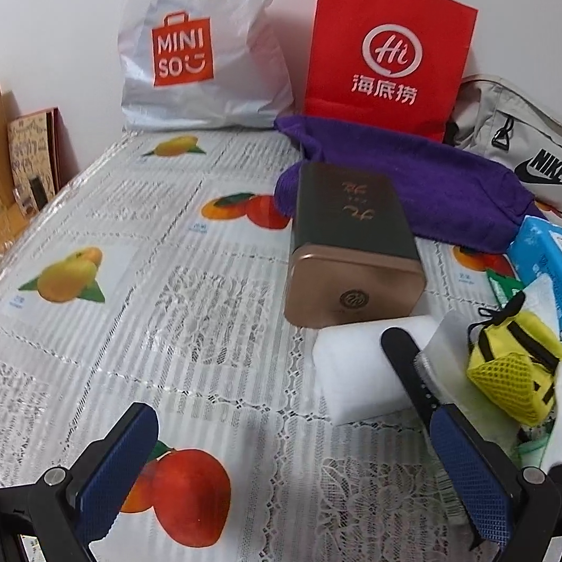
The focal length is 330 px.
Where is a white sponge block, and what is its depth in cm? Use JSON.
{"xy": [357, 381], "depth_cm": 16.4}
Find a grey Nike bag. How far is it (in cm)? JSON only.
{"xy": [502, 124], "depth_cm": 39.2}
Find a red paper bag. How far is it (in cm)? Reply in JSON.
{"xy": [390, 43], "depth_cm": 32.5}
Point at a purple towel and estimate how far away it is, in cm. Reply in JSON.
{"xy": [464, 199], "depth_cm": 36.9}
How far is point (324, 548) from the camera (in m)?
0.133
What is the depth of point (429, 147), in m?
0.412
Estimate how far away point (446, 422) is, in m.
0.097
